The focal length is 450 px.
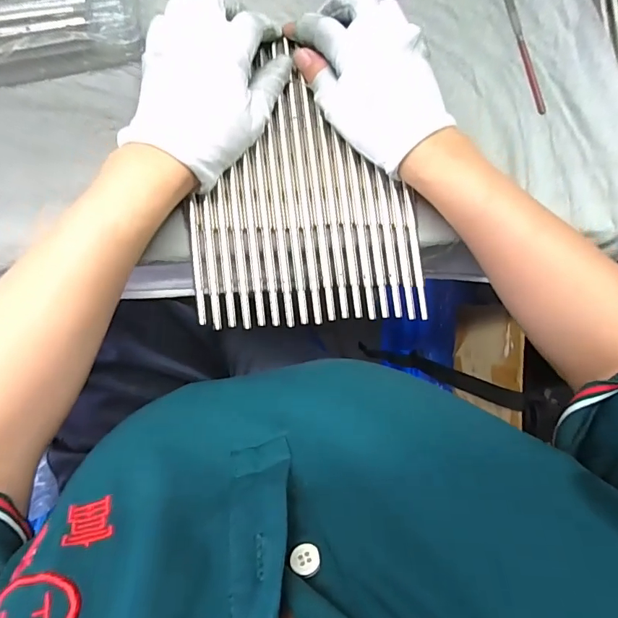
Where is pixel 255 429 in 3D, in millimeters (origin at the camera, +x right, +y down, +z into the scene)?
(-25, 57, 212)

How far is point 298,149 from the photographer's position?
326mm

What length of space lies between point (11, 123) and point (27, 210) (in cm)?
6.1

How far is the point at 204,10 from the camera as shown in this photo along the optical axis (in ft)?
0.94

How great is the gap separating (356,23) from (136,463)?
0.981 feet

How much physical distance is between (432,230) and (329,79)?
132 mm

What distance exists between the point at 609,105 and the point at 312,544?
39.0cm

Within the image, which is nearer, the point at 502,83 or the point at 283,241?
the point at 283,241

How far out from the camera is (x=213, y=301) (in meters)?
0.31

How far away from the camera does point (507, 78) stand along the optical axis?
0.35 metres

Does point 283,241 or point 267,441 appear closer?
point 267,441

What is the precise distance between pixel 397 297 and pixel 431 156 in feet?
0.33

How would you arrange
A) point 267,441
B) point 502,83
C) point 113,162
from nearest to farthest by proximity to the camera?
1. point 267,441
2. point 113,162
3. point 502,83

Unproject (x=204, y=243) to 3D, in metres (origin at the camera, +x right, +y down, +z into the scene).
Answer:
(-0.073, -0.045, 0.310)

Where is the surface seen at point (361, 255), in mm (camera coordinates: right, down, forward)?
(39, -40, 327)

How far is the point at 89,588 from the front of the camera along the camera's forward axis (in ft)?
0.52

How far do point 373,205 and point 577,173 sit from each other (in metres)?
0.18

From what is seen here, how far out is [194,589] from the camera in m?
0.15

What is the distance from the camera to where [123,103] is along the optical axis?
31.6cm

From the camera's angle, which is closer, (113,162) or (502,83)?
(113,162)

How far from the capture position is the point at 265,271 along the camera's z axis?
31.5cm

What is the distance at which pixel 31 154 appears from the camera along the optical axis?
304mm

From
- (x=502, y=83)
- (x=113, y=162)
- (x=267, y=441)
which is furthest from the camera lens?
(x=502, y=83)
